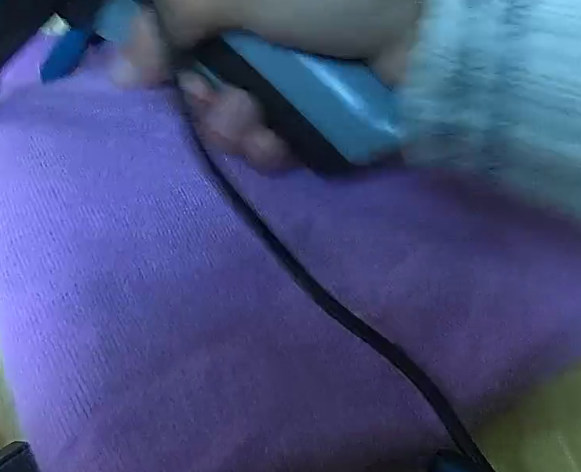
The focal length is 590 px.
**Question:** At what distance from the camera does the purple garment near (212, 294) appear?
**Answer:** 6.0in.

**Question:** Estimate the camera's range to the surface at (93, 350).
**Answer:** 5.2in.

**Question:** Work out how far the surface at (330, 378) is from the camera's viewpoint.
**Answer:** 5.8in.

**Question:** How far away from the viewer does the surface at (94, 163) sit?
**Answer:** 7.2in.

